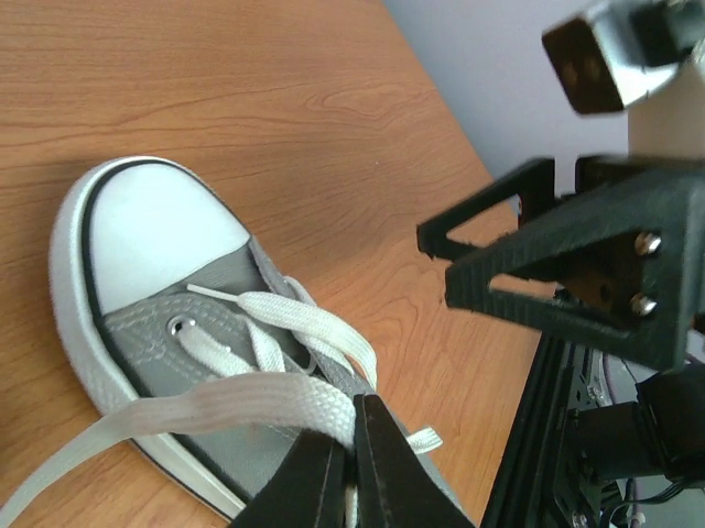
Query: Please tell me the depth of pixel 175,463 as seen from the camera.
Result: Somewhere near 15.1 centimeters.
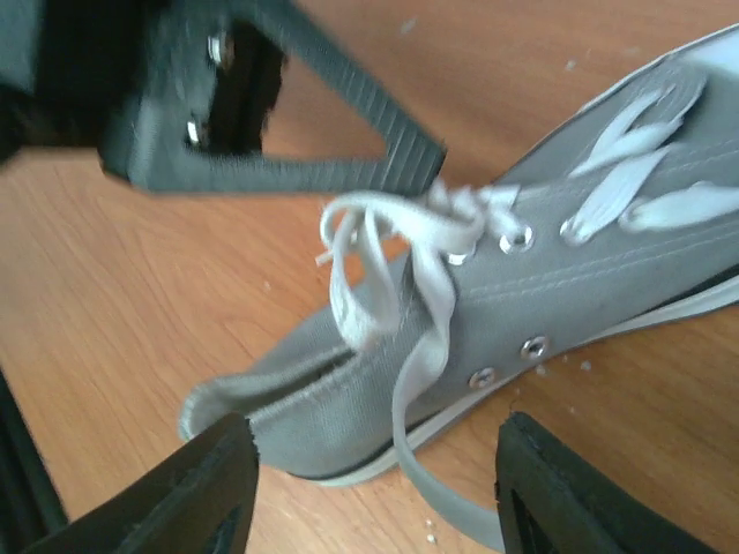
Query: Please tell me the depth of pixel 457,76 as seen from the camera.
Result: Somewhere near 23.5 centimeters.
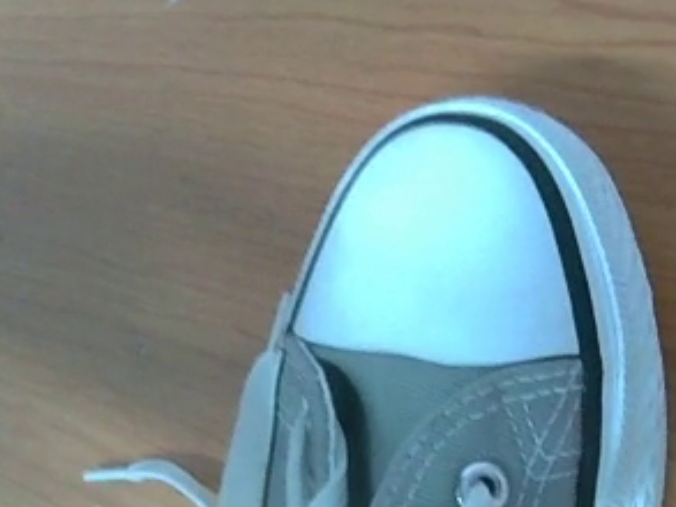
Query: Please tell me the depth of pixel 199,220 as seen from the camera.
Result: Somewhere near 27.8 centimeters.
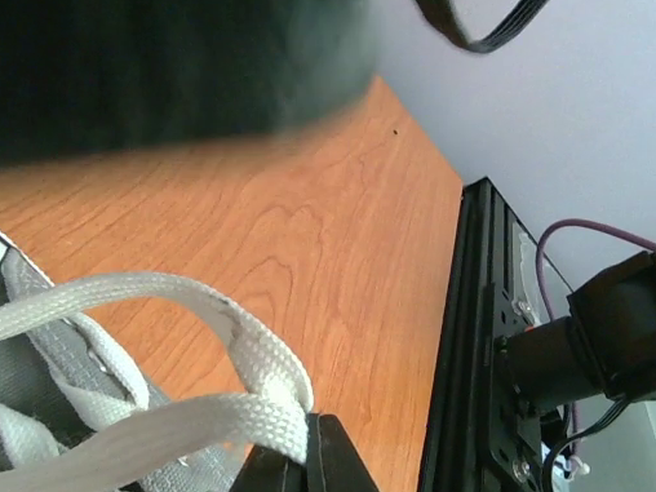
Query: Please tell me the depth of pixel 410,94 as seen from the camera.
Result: Somewhere near 64.4 centimeters.
